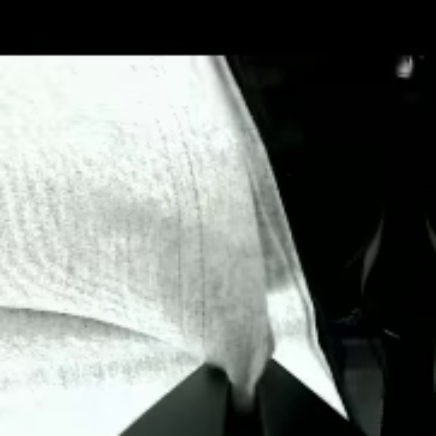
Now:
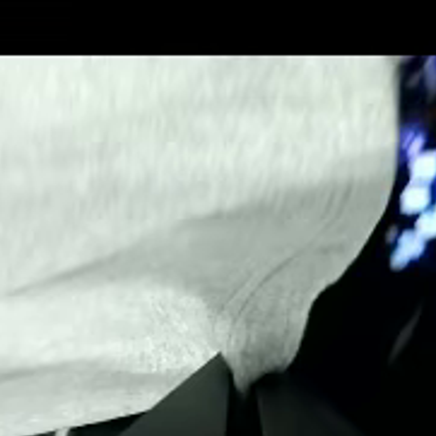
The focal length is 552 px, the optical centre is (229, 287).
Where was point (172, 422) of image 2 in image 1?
on the gripper
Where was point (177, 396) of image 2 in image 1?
on the gripper
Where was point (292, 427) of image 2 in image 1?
on the gripper
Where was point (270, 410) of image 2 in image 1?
on the gripper
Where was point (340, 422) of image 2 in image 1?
on the gripper
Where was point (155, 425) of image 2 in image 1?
on the gripper
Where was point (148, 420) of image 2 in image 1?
on the gripper
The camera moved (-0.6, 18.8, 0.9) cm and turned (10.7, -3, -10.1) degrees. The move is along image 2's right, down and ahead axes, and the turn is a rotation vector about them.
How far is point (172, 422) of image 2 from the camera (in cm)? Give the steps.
Same point in image 1: it moves with the camera, so can't triangulate
Estimated depth ~ 14.2 cm
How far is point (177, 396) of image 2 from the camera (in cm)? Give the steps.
Same point in image 1: it moves with the camera, so can't triangulate
Estimated depth ~ 15.9 cm
